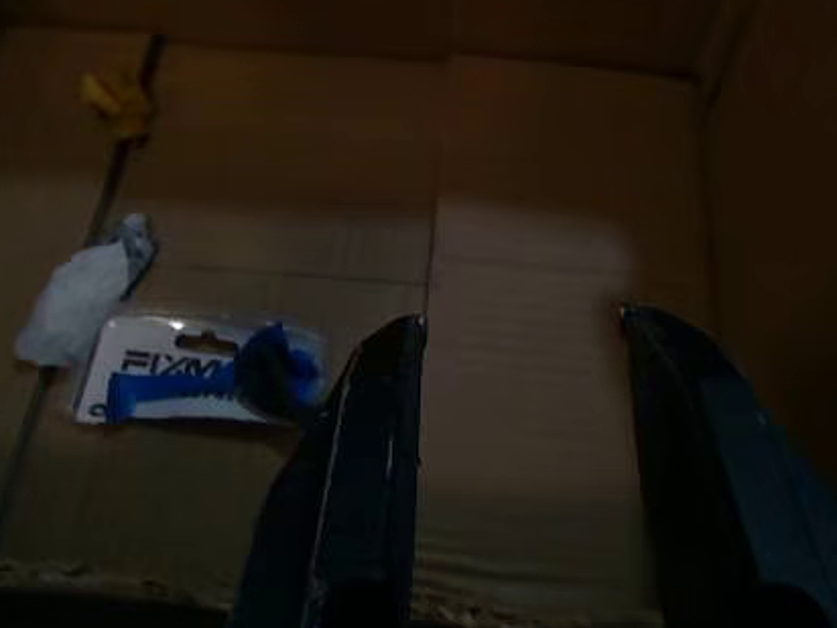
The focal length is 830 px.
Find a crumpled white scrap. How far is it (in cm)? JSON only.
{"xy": [80, 295], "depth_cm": 35.7}
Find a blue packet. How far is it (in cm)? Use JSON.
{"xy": [198, 370], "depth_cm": 34.5}
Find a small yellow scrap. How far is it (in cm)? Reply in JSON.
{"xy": [118, 100], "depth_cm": 40.3}
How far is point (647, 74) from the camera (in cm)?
43.0
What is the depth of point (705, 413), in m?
0.080
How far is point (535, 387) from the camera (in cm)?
34.7
